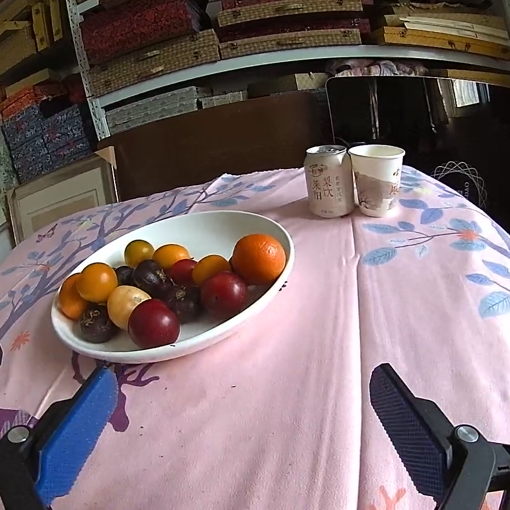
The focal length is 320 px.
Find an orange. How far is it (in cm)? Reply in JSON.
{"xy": [258, 259], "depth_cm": 25.8}
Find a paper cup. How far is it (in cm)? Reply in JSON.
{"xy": [378, 164], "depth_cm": 33.3}
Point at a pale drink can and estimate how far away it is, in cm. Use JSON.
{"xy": [329, 180], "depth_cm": 37.5}
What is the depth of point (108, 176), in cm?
113.8
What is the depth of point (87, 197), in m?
1.174
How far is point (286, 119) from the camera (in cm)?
103.3
